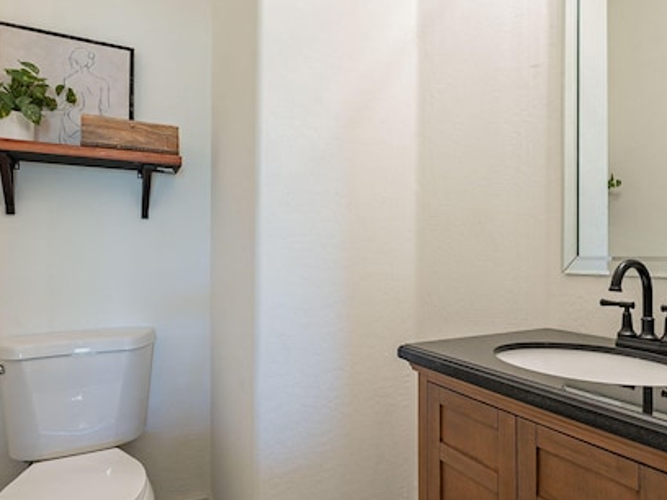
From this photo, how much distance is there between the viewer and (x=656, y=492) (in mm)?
560

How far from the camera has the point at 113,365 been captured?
5.43 feet

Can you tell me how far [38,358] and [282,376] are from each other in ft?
2.61

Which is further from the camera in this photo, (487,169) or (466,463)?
(487,169)

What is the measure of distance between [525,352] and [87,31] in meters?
1.88

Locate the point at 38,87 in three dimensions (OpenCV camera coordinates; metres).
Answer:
(-0.93, -0.52, 1.62)

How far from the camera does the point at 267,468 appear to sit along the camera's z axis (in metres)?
1.35

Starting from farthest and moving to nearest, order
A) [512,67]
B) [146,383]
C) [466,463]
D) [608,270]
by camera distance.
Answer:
[146,383]
[512,67]
[608,270]
[466,463]

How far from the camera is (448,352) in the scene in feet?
3.22

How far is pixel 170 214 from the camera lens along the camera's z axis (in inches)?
76.3

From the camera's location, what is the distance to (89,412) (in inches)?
63.5

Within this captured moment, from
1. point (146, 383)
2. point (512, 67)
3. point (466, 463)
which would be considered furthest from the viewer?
point (146, 383)

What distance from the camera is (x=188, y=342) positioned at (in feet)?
6.43

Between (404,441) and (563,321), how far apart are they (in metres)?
0.68

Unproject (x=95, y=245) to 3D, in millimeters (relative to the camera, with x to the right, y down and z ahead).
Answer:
(-865, -14, 1838)

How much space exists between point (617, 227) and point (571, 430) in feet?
2.12

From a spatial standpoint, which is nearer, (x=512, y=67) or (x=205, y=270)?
(x=512, y=67)

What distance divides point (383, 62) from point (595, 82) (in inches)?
26.2

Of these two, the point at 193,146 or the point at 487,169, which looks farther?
the point at 193,146

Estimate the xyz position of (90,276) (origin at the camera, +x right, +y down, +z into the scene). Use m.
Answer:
(-0.88, 0.10, 1.83)

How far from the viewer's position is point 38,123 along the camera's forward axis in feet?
5.33

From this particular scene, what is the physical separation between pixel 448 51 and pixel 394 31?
0.63 feet

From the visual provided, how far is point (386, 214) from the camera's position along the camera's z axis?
59.9 inches
